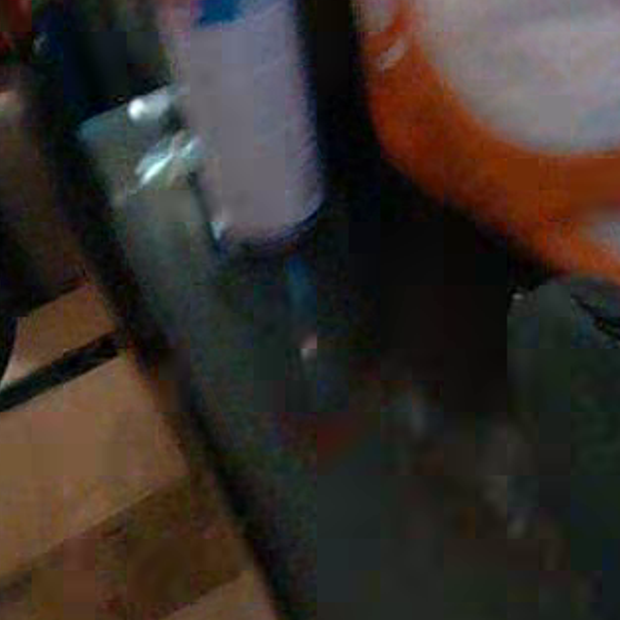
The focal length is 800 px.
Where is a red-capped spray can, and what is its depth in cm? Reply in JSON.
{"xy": [230, 56], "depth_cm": 38.7}
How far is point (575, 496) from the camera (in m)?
0.083
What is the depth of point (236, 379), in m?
0.383
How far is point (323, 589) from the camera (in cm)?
29.5
